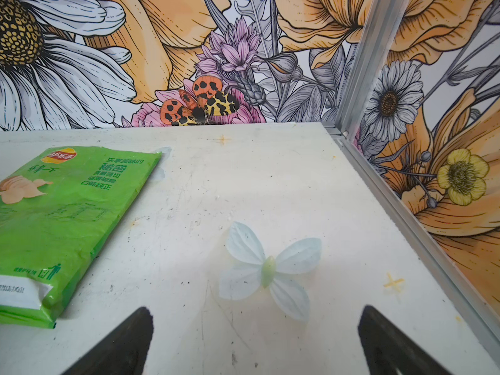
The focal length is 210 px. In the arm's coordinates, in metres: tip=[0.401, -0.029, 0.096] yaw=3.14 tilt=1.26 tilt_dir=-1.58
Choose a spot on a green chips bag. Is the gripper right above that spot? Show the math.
Green chips bag: pixel (48, 220)
Spot straight below the gripper: (248, 362)
Error right in the picture ≈ -0.203 m
Error up in the picture ≈ 0.108 m
Picture right, in the arm's axes = (cos(yaw), sin(yaw)) = (cos(3.14), sin(3.14)) = (-1.000, 0.002)
Picture up, in the arm's axes = (-sin(yaw), cos(yaw)) = (-0.002, -1.000)
Move = error right × picture right + error up × picture up = -0.203 × (-1.000, 0.002) + 0.108 × (-0.002, -1.000) = (0.203, -0.108) m
New position = tip + move = (0.401, -0.029) + (0.203, -0.108) = (0.604, -0.137) m
Length of the move = √(0.203² + (-0.108)²) = 0.230 m
Lined up (within 0.02 m)? 0.230 ≥ 0.02, so no
